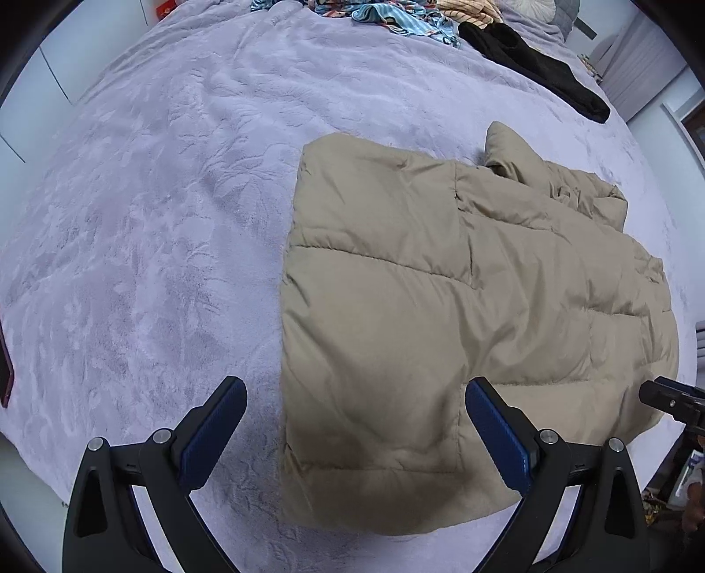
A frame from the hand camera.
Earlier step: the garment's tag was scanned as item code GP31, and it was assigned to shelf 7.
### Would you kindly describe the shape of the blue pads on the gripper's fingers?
The blue pads are elongated with rounded ends.

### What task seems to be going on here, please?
Folding a jacket

### How far apart, point to point, are the beige puffer jacket at (445, 318) and the lavender bedspread at (154, 229)?
25.4 cm

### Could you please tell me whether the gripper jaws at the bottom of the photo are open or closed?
Wide open

### Say whether the beige puffer jacket at (445, 318) is located less than 6 cm from the camera that shot this.
No

### depth of the surface at (211, 210)
20.8 cm

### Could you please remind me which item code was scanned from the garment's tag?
The item code scanned from the tag was GP31.

